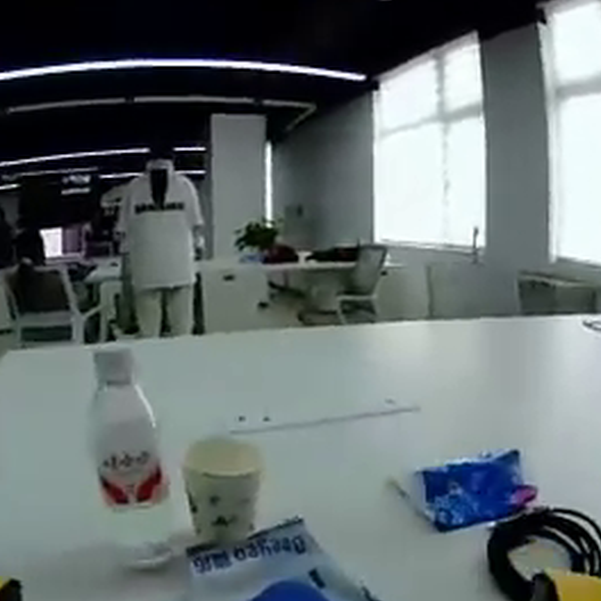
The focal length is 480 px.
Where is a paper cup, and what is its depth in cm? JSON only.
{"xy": [224, 467], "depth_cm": 35.9}
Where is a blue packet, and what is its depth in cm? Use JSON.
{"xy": [472, 490], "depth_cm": 43.4}
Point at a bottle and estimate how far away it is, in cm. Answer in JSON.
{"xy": [121, 420], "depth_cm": 31.9}
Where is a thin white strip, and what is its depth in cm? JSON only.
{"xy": [133, 62], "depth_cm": 348.0}
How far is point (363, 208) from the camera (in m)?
4.998
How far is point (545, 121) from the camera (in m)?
2.477
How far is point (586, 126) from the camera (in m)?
2.206
